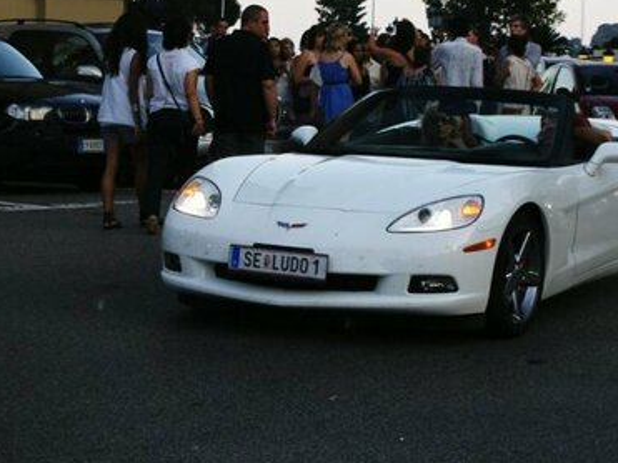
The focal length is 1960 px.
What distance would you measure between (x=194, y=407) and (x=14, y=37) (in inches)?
592

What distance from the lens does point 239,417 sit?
7104mm

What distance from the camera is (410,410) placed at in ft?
24.0

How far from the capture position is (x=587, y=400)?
761cm

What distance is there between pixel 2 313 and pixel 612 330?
3.03 m

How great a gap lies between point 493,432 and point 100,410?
1448 mm

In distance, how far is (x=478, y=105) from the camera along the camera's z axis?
400 inches

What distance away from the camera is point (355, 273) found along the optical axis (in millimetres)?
8734

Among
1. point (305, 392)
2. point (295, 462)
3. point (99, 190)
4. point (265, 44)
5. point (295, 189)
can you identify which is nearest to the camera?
point (295, 462)

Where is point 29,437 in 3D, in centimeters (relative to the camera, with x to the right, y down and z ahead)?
(-96, 70, 668)

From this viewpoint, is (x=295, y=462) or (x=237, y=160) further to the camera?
(x=237, y=160)

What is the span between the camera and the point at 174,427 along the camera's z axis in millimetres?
6884

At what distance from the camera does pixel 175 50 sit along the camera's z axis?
14.2m

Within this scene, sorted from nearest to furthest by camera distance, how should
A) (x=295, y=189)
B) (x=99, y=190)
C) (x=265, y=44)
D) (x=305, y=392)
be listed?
(x=305, y=392) → (x=295, y=189) → (x=265, y=44) → (x=99, y=190)

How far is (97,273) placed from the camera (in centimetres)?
1156

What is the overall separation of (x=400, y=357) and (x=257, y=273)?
2.65ft

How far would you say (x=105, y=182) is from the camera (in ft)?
47.4

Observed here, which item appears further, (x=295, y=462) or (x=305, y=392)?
(x=305, y=392)

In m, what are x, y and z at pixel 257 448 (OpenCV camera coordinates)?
(-0.17, 0.73, 6.53)

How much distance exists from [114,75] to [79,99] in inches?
145

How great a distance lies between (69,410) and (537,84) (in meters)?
11.6

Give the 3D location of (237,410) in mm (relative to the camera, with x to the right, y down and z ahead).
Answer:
(-265, 663, 7233)
